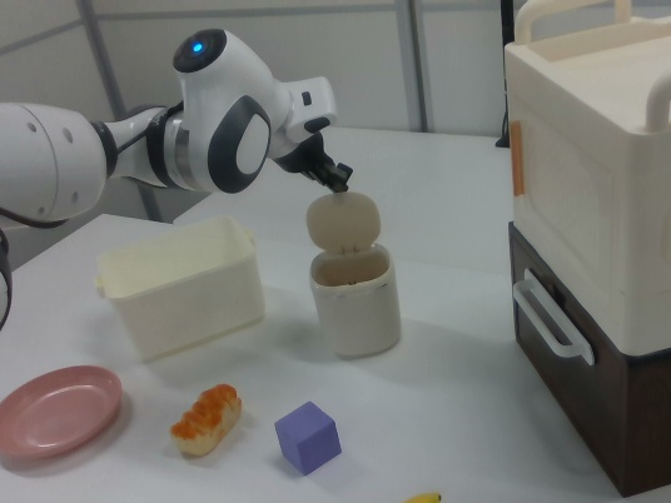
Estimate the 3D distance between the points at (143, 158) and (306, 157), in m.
0.218
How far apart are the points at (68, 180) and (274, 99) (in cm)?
32.9
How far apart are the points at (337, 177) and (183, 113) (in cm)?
25.1
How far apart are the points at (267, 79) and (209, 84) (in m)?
0.083
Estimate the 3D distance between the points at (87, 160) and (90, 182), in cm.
2.0
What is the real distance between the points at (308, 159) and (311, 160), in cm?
0.5
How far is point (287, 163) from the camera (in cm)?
102.4
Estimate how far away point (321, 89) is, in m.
0.974
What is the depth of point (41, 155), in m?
0.650
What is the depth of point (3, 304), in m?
0.585
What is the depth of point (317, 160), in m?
1.043
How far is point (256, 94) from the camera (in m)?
0.897
